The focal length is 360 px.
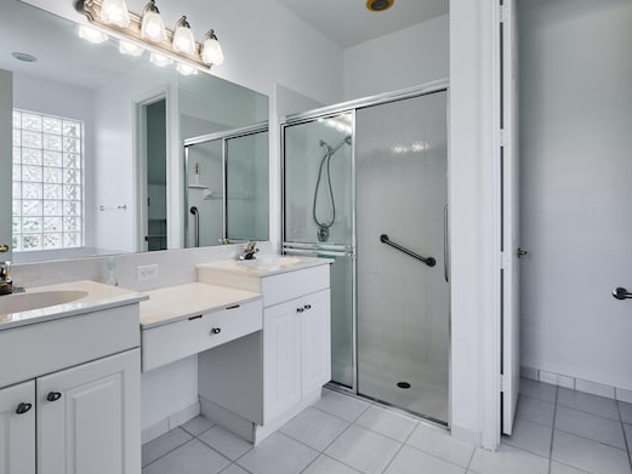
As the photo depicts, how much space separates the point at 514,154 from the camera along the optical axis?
205 cm

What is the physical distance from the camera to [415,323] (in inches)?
92.8

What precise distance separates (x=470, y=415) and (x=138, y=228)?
1.91 meters

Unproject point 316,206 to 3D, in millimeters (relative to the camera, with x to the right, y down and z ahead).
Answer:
(-7, -223, 2546)

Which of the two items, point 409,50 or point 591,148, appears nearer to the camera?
point 591,148

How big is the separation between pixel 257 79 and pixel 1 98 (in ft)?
4.67

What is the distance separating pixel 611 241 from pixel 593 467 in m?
1.30

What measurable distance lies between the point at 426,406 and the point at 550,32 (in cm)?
256

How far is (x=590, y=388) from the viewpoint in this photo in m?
2.46

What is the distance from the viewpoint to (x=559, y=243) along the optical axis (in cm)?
248

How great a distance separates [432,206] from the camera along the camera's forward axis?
2.21 meters

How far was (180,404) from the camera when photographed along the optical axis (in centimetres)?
199

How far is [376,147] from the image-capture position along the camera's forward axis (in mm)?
2340

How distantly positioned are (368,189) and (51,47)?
1.83 m

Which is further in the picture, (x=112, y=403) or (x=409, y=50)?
(x=409, y=50)

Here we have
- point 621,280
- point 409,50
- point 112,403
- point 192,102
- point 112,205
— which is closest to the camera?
point 112,403

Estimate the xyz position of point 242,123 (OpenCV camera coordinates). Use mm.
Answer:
(-490, -752, 2275)

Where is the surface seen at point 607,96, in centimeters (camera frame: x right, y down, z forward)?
(180, -88, 227)

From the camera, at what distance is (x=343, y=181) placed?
8.05 ft

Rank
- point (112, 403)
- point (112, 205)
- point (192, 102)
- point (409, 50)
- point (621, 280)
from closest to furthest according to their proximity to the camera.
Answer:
point (112, 403)
point (112, 205)
point (192, 102)
point (621, 280)
point (409, 50)

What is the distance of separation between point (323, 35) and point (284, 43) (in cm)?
55

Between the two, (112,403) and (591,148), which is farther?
(591,148)

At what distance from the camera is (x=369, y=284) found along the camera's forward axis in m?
2.43
